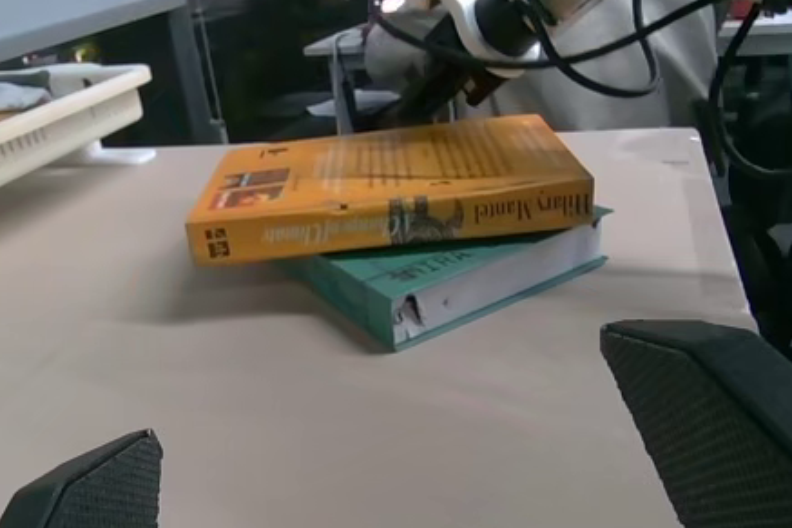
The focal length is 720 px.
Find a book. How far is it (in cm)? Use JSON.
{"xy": [468, 178], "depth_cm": 40.8}
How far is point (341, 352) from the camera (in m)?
0.374
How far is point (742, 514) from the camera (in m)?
0.073
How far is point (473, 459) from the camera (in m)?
0.294
